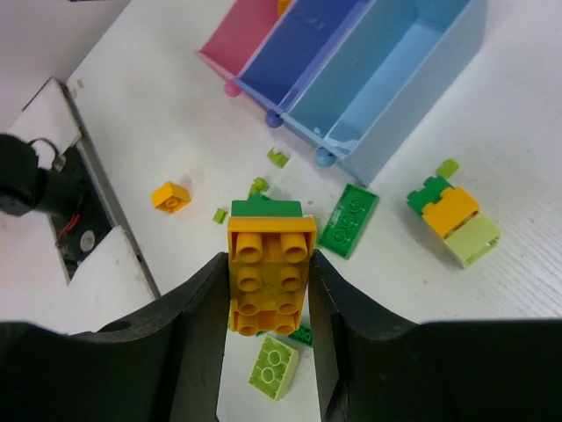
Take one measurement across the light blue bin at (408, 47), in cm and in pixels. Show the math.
Physical size ~ 9.5 cm
Edge pixels: (349, 33), (434, 101)
Size in the image = sqrt((434 - 349)**2 + (101 - 33)**2) = 109 px
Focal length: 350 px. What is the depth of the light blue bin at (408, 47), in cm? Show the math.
Distance from the camera = focal length * physical size / size in the image = 350 * 9.5 / 109 = 30.5 cm
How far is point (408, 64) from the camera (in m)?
0.33
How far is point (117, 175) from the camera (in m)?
0.50
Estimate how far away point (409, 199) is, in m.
0.26
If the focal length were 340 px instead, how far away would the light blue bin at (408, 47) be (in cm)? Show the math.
Distance from the camera = focal length * physical size / size in the image = 340 * 9.5 / 109 = 29.6 cm
